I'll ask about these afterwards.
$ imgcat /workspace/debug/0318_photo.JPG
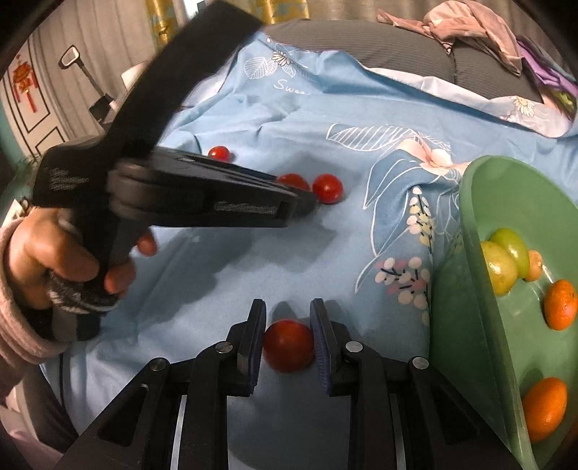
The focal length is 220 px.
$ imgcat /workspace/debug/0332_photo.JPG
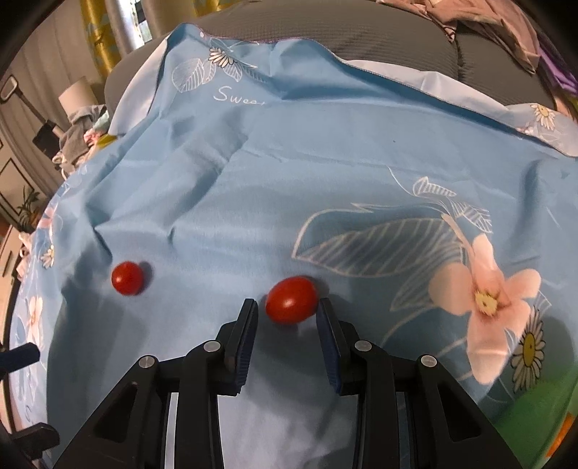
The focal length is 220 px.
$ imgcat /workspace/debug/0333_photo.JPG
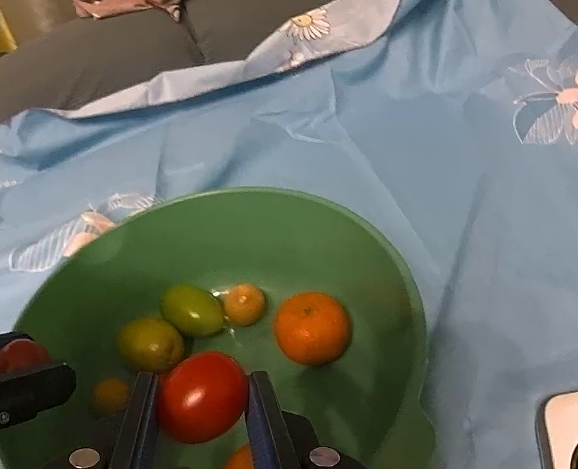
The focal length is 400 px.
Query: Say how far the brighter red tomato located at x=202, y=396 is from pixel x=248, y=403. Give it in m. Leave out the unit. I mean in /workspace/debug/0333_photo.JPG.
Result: 0.015
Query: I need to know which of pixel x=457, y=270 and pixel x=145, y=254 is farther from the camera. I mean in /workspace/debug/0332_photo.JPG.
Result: pixel x=145, y=254
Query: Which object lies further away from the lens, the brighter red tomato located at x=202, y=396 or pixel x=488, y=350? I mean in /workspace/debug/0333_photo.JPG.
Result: pixel x=488, y=350
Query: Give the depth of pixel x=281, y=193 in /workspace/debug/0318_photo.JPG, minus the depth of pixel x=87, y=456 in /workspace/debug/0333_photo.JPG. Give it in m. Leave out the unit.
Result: 0.032
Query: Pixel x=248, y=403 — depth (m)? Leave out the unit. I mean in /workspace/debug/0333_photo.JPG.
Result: 0.107
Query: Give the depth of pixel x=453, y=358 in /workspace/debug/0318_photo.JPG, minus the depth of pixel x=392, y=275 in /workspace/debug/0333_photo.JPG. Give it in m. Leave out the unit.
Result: -0.117
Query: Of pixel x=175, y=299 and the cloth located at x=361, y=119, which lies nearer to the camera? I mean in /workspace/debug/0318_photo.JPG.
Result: pixel x=175, y=299
